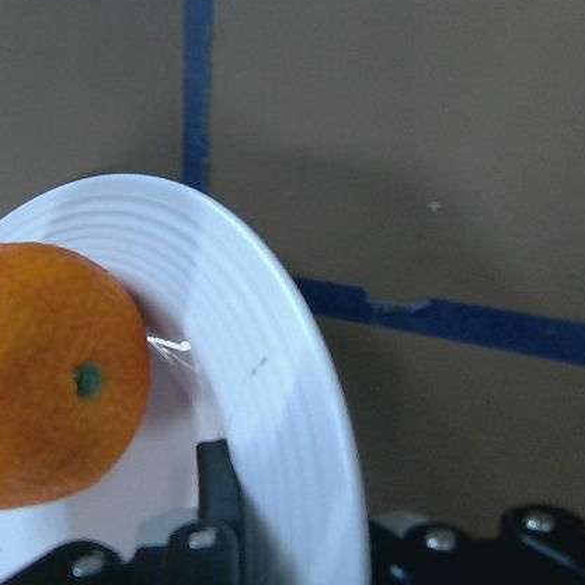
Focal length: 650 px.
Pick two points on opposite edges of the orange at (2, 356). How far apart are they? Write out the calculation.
True span ≈ 6.5 cm
Opposite edges: (2, 244), (2, 507)
Apparent span = 507 - 244 = 263 px
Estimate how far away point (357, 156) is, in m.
0.17
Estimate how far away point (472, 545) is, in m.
0.11
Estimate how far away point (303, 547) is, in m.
0.12
